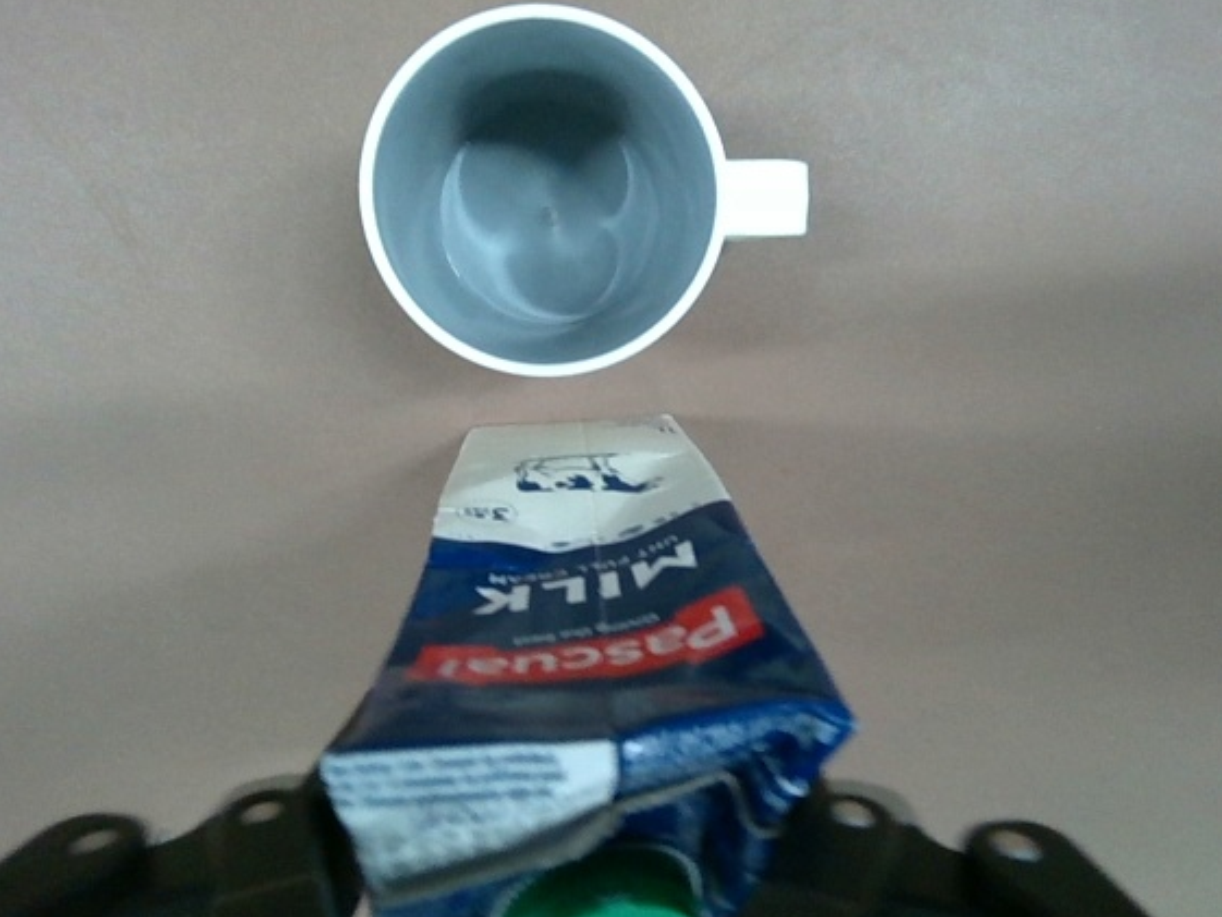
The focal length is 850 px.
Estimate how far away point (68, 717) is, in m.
0.30
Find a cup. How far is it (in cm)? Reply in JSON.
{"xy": [554, 197], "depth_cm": 27.3}
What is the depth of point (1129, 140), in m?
0.28
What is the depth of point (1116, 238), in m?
0.29
